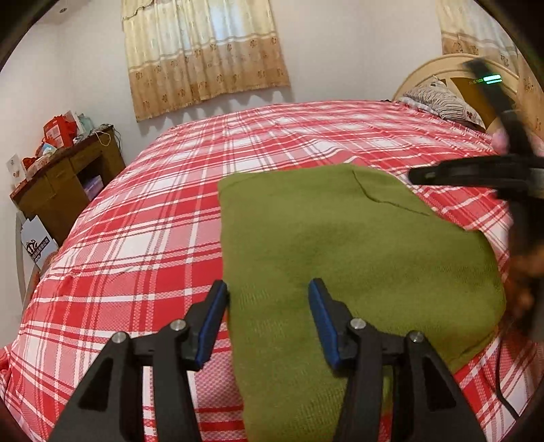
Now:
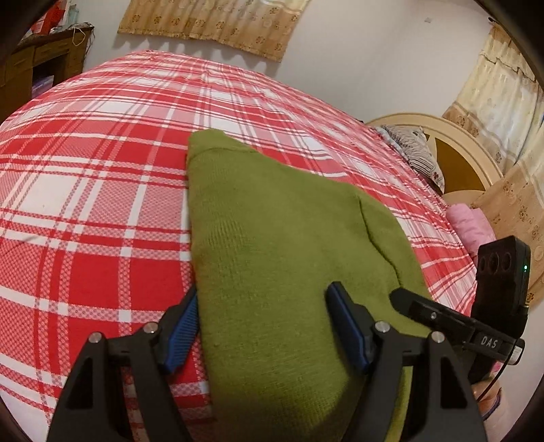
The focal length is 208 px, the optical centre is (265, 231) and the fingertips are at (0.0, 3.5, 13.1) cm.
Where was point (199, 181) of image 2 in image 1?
[223, 208]
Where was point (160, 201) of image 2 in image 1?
[208, 228]
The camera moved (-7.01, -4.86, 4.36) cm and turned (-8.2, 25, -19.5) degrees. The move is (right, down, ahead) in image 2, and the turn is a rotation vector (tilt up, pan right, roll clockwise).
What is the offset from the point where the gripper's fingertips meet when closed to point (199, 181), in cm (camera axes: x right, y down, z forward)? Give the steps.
In image 1: (223, 208)
Lens distortion: small
With the camera's turn undone = (223, 208) rotated by (8.2, -25, 19.5) degrees = (130, 135)
Shift in x = 130 - 199 = -69 px
Pixels from centre = 130 - 265 = -135 px
Depth = (focal length * move right - pixels from centre * move ahead) / shift = (208 * (-7.01) - (-135) * 4.36) / (-69) = (-1458.08 - (-588.6)) / (-69) = -869.48 / (-69) = 12.6 cm
Right of the camera ~ -4.2 cm
Down from the camera ~ -3.2 cm
Offset = (right, down, depth) - fingertips = (-4.2, -3.2, 12.6) - (0.0, 3.5, 13.1) = (-4.2, -6.7, -0.5) cm
If I closed now, would that point be between the fingertips? no
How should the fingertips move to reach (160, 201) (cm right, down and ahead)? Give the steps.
In image 1: (208, 228)
Lens distortion: too large to triangulate
Depth ~ 13.7 cm
Right of the camera ~ -7.6 cm
Down from the camera ~ -2.2 cm
Offset = (right, down, depth) - fingertips = (-7.6, -2.2, 13.7) - (0.0, 3.5, 13.1) = (-7.6, -5.7, 0.6) cm
If I closed now, would that point be between the fingertips? no
